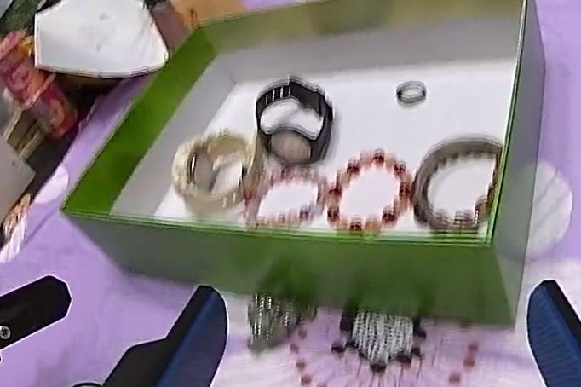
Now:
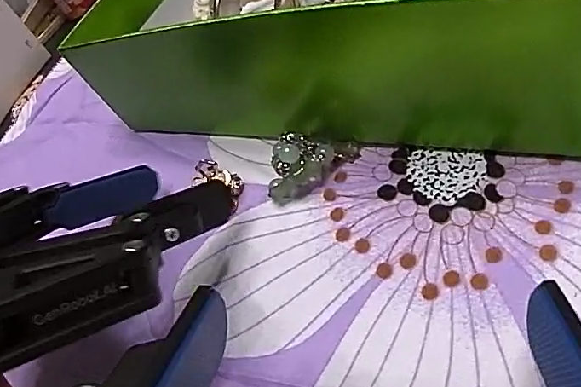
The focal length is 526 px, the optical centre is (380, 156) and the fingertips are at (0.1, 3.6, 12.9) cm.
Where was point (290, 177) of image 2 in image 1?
[263, 335]
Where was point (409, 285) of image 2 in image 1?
out of view
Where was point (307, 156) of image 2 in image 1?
[276, 319]
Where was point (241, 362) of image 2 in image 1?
out of view
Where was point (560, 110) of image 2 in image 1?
[469, 284]
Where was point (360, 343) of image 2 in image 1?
out of view
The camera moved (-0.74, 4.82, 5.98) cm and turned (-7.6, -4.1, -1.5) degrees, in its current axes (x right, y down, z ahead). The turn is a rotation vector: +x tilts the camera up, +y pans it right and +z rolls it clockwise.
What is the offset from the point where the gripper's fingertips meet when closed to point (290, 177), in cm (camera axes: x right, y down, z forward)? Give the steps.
Same point in image 1: (263, 335)
Lens distortion: too large to triangulate
Depth ≈ 21.3 cm
Right of the camera = (x - centre x) * depth / focal length = (290 - 380) * 21.3 / 526 = -3.6 cm
Down from the camera = (y - centre y) * depth / focal length = (177 - 156) * 21.3 / 526 = 0.9 cm
From the fingertips = (right, down, depth) - fingertips = (-3.6, 0.9, 21.3) - (0.1, 3.6, 12.9) = (-3.7, -2.7, 8.4) cm
If I closed now, would that point be between the fingertips? no
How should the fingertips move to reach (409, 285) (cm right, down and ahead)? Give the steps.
Same point in image 1: out of view, so can't triangulate
Depth ≈ 17.6 cm
Right of the camera = (x - centre x) * depth / focal length = (409 - 380) * 17.6 / 526 = 1.0 cm
Down from the camera = (y - centre y) * depth / focal length = (285 - 156) * 17.6 / 526 = 4.3 cm
From the fingertips = (right, down, depth) - fingertips = (1.0, 4.3, 17.6) - (0.1, 3.6, 12.9) = (0.9, 0.7, 4.7) cm
If I closed now, would that point be between the fingertips? no
